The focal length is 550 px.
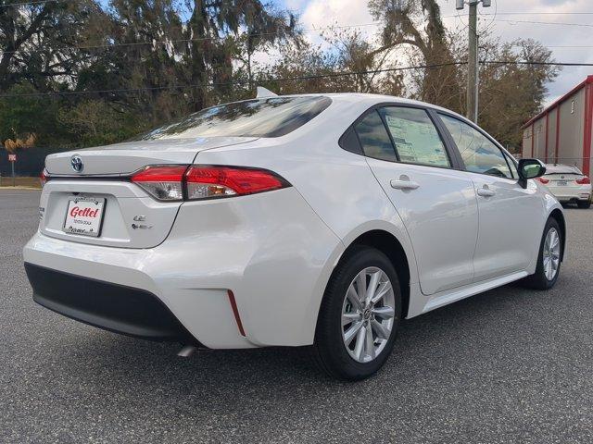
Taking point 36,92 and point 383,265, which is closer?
point 383,265

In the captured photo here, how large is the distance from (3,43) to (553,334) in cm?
4097

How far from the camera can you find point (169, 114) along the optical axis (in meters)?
28.9

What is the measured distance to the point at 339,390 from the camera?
9.72 ft

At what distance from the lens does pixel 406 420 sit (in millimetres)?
2648

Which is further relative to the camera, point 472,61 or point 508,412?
point 472,61

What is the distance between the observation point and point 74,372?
3.24 m

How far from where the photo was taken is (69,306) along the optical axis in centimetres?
290

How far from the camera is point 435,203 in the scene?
3.51 metres

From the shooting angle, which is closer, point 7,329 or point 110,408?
point 110,408

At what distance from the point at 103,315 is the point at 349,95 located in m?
1.91

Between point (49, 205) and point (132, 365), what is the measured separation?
1067mm

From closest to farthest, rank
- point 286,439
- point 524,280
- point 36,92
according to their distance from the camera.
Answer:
point 286,439 → point 524,280 → point 36,92

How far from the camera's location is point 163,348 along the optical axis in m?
3.63

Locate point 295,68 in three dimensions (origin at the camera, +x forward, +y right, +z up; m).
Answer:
(29.28, -0.07, 8.15)

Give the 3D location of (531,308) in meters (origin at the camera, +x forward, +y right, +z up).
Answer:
(4.58, 1.95, -0.72)

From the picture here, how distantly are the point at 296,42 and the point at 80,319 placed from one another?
96.7 ft

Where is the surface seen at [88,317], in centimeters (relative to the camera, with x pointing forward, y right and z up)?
(279, -105, -49)

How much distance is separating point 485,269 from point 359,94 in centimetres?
165

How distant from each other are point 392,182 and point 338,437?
1.47 meters

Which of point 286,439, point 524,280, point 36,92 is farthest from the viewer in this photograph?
point 36,92

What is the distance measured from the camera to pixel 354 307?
3014 mm

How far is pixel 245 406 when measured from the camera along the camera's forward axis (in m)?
2.80
